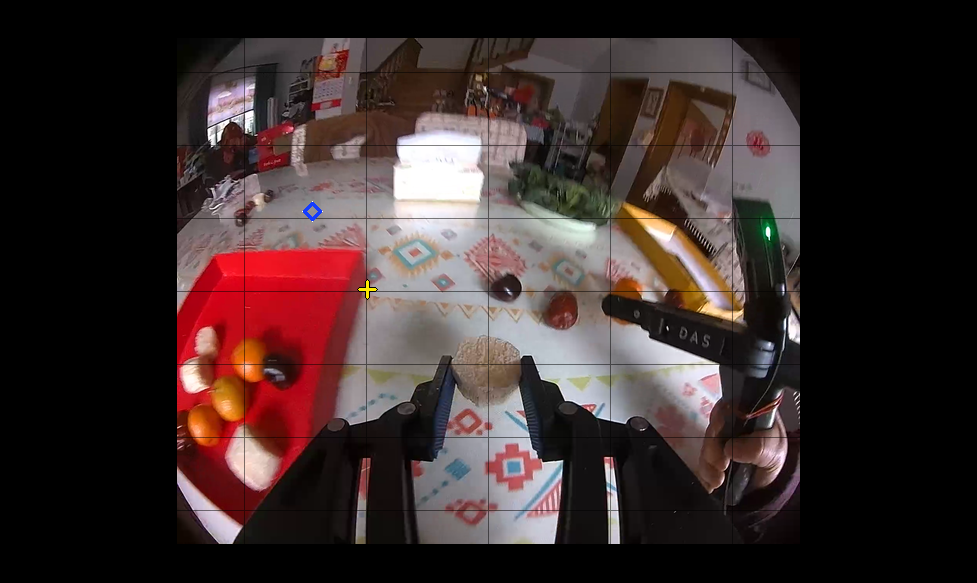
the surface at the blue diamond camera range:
280 mm
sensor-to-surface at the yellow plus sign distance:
202 mm
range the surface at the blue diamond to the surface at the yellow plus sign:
220 mm
